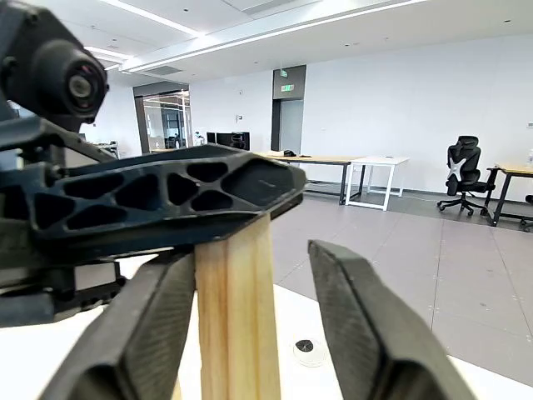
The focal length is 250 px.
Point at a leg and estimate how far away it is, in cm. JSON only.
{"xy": [234, 266], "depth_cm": 9.4}
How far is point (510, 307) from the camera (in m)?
1.542
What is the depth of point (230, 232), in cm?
8.2
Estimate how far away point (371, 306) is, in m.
0.066
